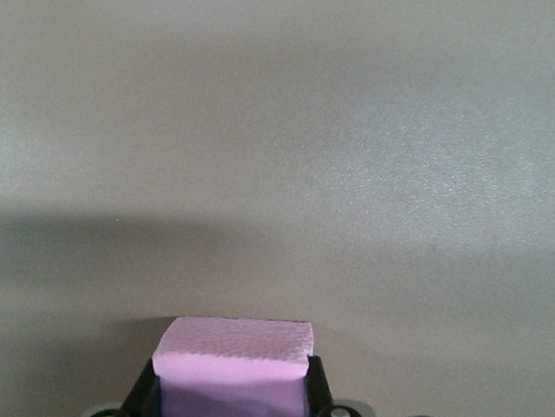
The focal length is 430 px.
In camera coordinates, point [264, 321] has a depth of 19.2 cm.
The distance from the camera to point [44, 242] is 19.3 cm.
The direct distance between point [83, 157] and point [264, 321] works out to 11.1 cm.
The distance from the camera to point [86, 262] is 19.3 cm.
Measured point to point, point [86, 262] and point [39, 235] are 2.5 cm apart.
